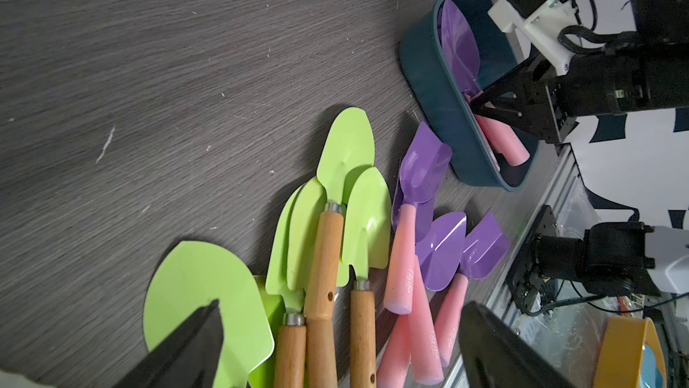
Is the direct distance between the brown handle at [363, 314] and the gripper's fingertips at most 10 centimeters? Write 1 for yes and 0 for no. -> 0
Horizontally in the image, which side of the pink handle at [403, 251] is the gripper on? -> Left
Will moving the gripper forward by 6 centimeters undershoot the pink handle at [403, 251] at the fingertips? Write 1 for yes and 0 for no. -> 1
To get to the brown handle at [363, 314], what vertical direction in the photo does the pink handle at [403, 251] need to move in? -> Down
